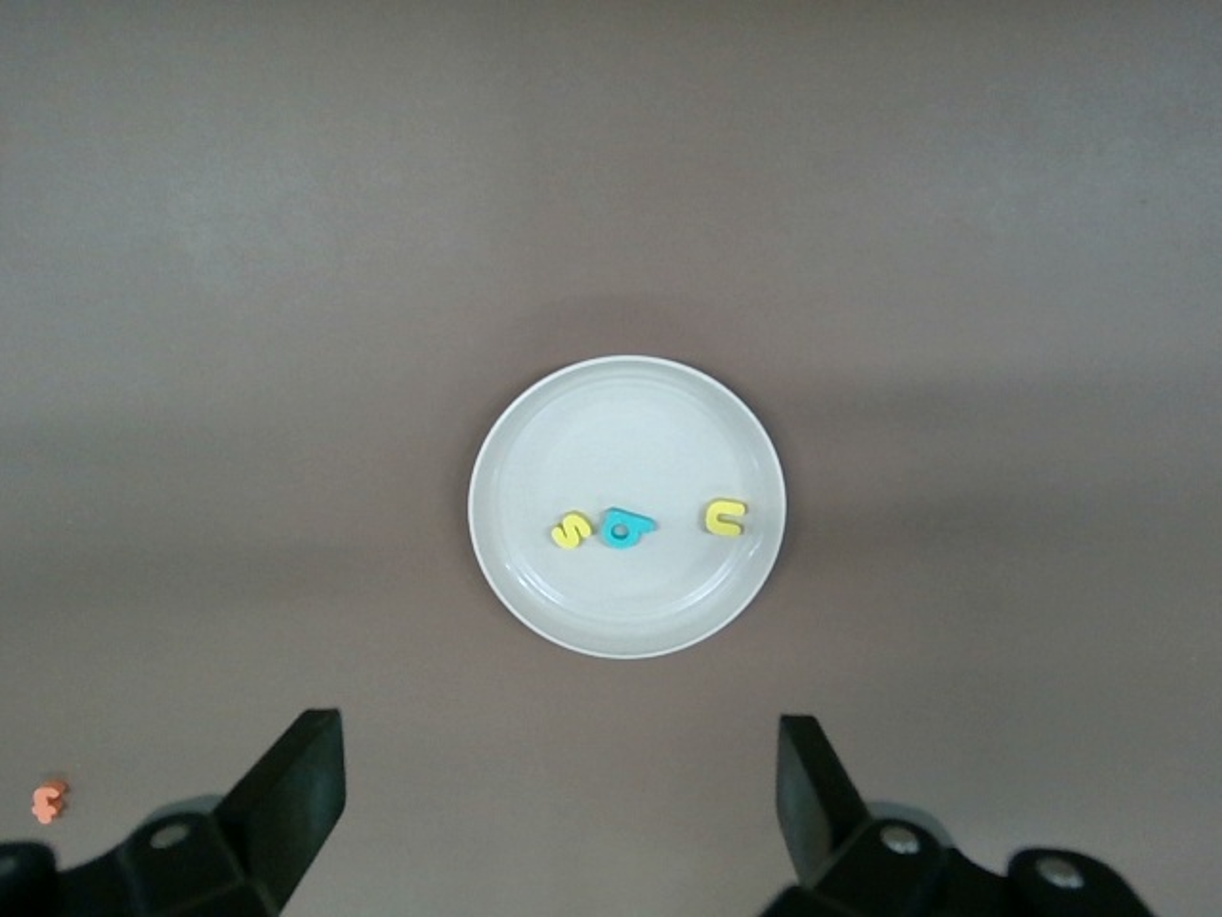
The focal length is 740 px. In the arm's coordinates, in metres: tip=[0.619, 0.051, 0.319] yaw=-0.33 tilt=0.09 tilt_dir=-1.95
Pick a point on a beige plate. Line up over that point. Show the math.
Beige plate: pixel (611, 419)
Going straight down, the gripper lands at: (596, 453)
Error right in the picture ≈ 0.011 m
Error up in the picture ≈ 0.022 m
Picture right, in the arm's axes = (cos(yaw), sin(yaw)) = (cos(-0.33), sin(-0.33)) = (0.946, -0.324)
Picture up, in the arm's axes = (-sin(yaw), cos(yaw)) = (0.324, 0.946)
Move = error right × picture right + error up × picture up = 0.011 × (0.946, -0.324) + 0.022 × (0.324, 0.946) = (0.018, 0.017) m
New position = tip + move = (0.619, 0.051) + (0.018, 0.017) = (0.637, 0.068) m
Distance to move = √(0.018² + 0.017²) = 0.025 m
Lined up before moving (within 0.02 m)? 0.025 ≥ 0.02, so no
